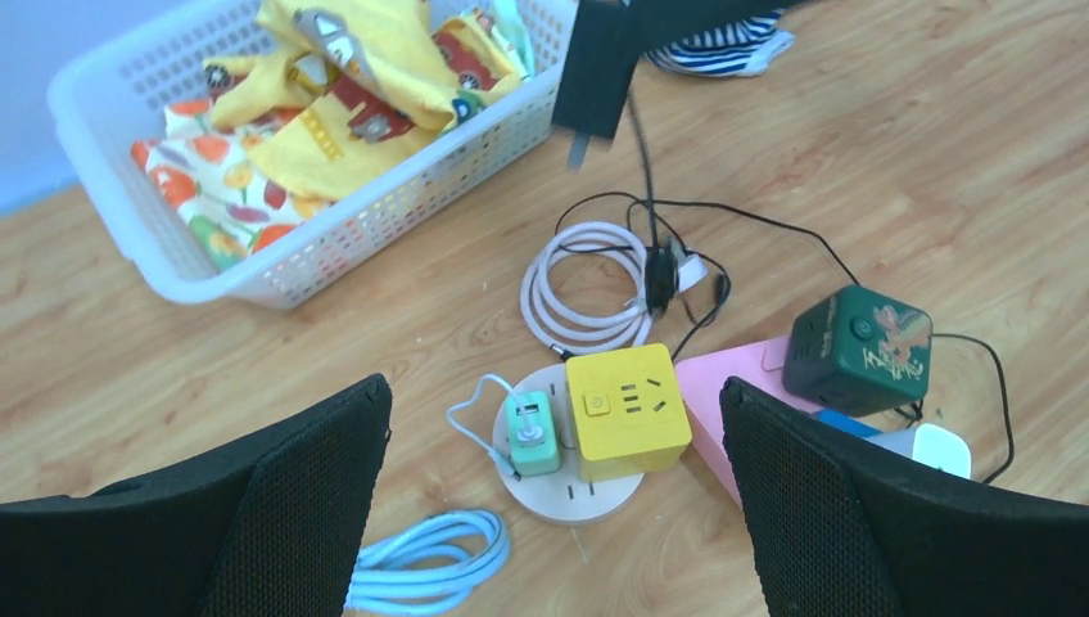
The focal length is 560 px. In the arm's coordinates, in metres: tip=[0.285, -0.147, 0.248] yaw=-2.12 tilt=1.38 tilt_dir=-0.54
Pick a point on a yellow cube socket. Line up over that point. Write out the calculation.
Yellow cube socket: at (633, 431)
Where the gripper would land: (578, 512)
Offset right in the image: about 0.031 m
Offset up in the image: about 0.031 m
Image right, in the arm's axes = (cos(yaw), sin(yaw)) = (cos(-2.12), sin(-2.12)) = (-0.522, -0.853)
Image up, in the arm's axes = (-sin(yaw), cos(yaw)) = (0.853, -0.522)
Move = offset right * image right + offset up * image up = 0.031 * (-0.522, -0.853) + 0.031 * (0.853, -0.522) = (0.010, -0.043) m
Target = tip + move = (0.285, -0.147) + (0.010, -0.043) = (0.295, -0.190) m
Distance to move = sqrt(0.010^2 + (-0.043)^2) = 0.044 m
Lined up to begin with (within 0.02 m)? 0.044 >= 0.02, so no
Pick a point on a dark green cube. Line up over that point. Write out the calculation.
Dark green cube: at (855, 366)
Where the gripper would land: (578, 512)
Offset right in the image: about 0.151 m
Offset up in the image: about 0.064 m
Image right, in the arm's axes = (cos(yaw), sin(yaw)) = (cos(-2.12), sin(-2.12)) = (-0.522, -0.853)
Image up, in the arm's axes = (-sin(yaw), cos(yaw)) = (0.853, -0.522)
Move = offset right * image right + offset up * image up = 0.151 * (-0.522, -0.853) + 0.064 * (0.853, -0.522) = (-0.024, -0.162) m
Target = tip + move = (0.285, -0.147) + (-0.024, -0.162) = (0.261, -0.309) m
Distance to move = sqrt((-0.024)^2 + (-0.162)^2) = 0.164 m
Lined up to begin with (within 0.02 m)? 0.164 >= 0.02, so no
